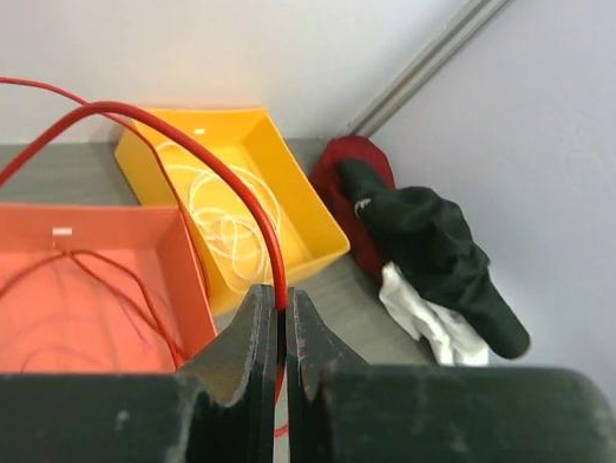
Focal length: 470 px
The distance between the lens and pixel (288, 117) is 62 cm.
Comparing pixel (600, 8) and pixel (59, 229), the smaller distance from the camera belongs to pixel (59, 229).
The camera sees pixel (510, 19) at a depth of 59 cm.
